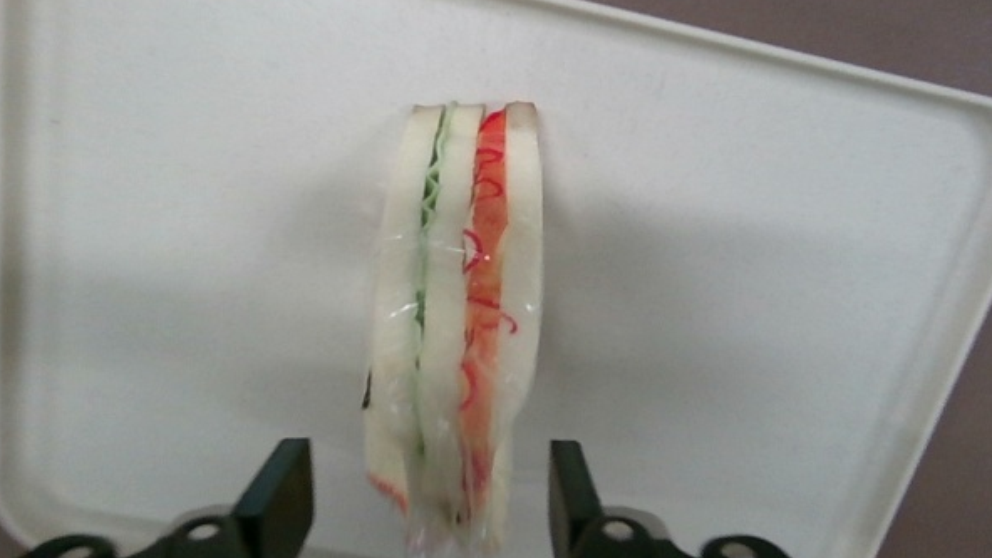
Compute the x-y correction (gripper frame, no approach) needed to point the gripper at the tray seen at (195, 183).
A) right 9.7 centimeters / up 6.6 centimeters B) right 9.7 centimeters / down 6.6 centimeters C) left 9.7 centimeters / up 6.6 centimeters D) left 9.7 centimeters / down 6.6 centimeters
C

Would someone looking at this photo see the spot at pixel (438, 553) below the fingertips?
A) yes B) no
A

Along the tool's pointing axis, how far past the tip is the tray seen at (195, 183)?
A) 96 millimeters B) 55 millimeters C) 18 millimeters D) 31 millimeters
A

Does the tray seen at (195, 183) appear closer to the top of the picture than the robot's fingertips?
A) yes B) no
A

